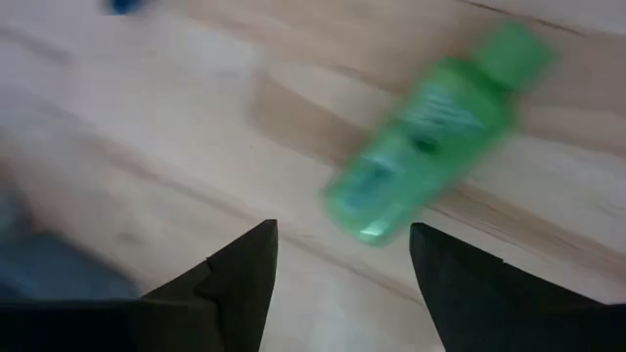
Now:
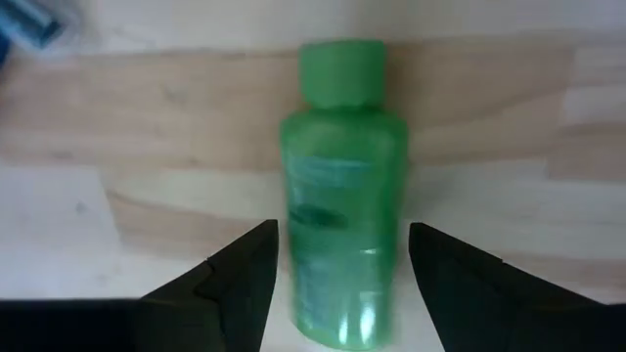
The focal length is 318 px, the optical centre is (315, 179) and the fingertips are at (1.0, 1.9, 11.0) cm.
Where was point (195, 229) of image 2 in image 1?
[314, 125]
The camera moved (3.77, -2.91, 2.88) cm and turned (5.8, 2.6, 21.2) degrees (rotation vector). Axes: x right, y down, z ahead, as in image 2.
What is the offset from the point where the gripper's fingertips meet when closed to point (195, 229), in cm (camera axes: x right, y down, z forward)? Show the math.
In image 1: (314, 125)
Lens distortion: small
Without the rotation = (314, 125) rotated by (-5.8, -2.6, -21.2) degrees = (287, 163)
Disparity in x = 287 − 195 = 92 px
Pixels from centre = 287 − 315 = -28 px
Depth = (focal length × move right − pixels from centre × move ahead) ÷ disparity = (318 × 3.77 − (-28) × 2.88) ÷ 92 = (1198.86 − (-80.64)) ÷ 92 = 1279.5 ÷ 92 = 13.9 cm
Right of the camera = (x − centre x) × depth ÷ focal length = (195 − 315) × 13.9 ÷ 318 = -5.2 cm
Down from the camera = (y − centre y) × depth ÷ focal length = (229 − 179) × 13.9 ÷ 318 = 2.2 cm
From the fingertips = (right, down, depth) − fingertips = (-5.2, 2.2, 13.9) − (1.0, 1.9, 11.0) = (-6.2, 0.3, 2.9) cm
Between the fingers? no
